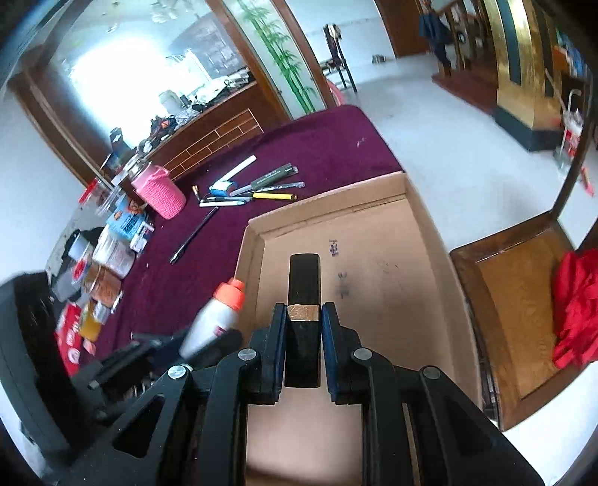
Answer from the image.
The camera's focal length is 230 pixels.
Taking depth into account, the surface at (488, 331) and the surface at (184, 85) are 160.3 centimetres apart.
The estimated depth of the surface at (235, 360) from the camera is 7.4 centimetres.
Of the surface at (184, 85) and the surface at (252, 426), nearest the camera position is the surface at (252, 426).
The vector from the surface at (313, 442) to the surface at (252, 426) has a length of 6.6 centimetres.
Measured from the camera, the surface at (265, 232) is 30.3 centimetres away.
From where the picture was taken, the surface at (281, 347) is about 8.7 centimetres away.
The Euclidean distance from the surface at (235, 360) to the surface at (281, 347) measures 2.1 centimetres.
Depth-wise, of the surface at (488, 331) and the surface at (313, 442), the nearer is the surface at (313, 442).
